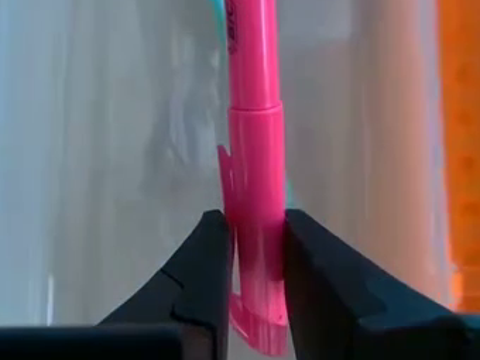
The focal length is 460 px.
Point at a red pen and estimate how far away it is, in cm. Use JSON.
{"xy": [252, 167], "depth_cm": 9.4}
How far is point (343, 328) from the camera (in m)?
0.06
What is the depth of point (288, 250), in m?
0.09
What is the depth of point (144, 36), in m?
0.17
